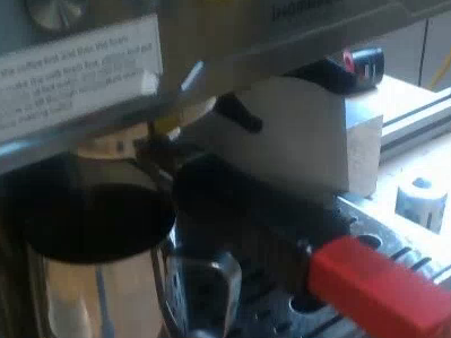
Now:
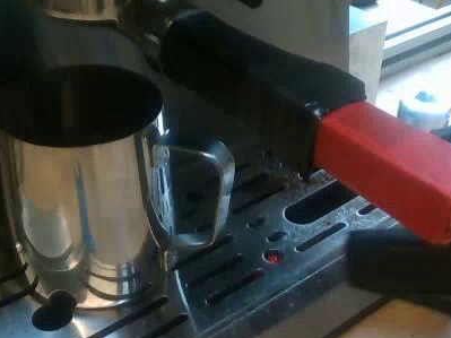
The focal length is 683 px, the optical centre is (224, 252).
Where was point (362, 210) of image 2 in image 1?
hidden
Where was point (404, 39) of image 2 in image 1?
[402, 124]
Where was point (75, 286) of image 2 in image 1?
out of view
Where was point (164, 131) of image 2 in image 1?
[177, 243]
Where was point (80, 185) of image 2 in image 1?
[102, 294]
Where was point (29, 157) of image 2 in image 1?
[56, 270]
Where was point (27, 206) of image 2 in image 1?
[54, 311]
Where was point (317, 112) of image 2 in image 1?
[308, 249]
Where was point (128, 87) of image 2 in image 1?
[144, 201]
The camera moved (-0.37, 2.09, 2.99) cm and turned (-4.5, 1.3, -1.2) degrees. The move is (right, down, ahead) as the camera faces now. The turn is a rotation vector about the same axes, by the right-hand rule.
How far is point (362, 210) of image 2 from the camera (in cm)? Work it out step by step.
In image 1: hidden, so can't triangulate
Estimated depth: about 38.7 cm
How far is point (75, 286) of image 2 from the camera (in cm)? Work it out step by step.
In image 1: out of view, so can't triangulate
Estimated depth: about 31.8 cm
